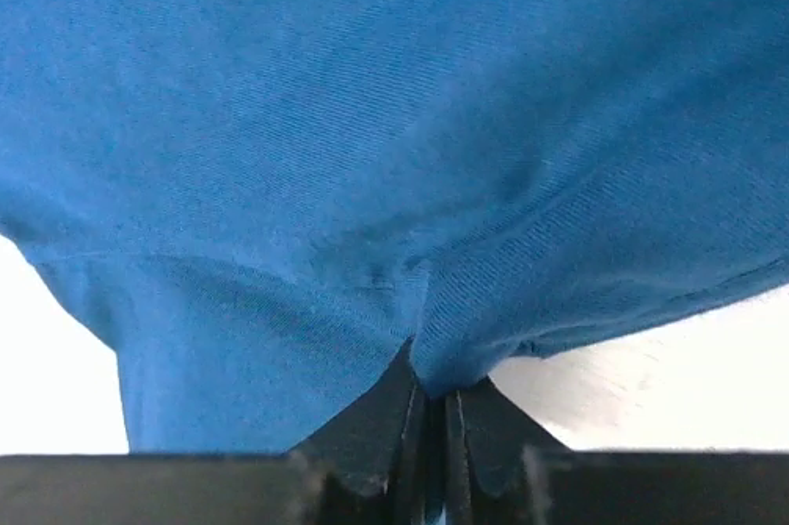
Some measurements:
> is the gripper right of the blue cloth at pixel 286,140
Yes
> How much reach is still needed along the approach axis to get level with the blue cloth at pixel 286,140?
2.5 cm along the approach axis.
